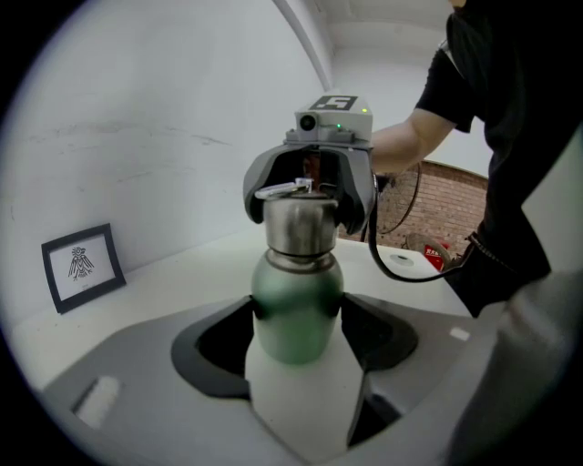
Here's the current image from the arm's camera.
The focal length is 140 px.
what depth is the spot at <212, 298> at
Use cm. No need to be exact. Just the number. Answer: 17
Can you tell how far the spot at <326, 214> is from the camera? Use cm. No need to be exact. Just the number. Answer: 7
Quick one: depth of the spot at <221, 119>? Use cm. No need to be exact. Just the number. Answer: 31
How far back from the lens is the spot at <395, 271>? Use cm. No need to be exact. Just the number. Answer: 25
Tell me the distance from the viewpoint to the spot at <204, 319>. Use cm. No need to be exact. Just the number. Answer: 6
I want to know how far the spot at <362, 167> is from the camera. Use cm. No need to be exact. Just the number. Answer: 9
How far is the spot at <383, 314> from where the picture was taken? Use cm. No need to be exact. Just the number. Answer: 7
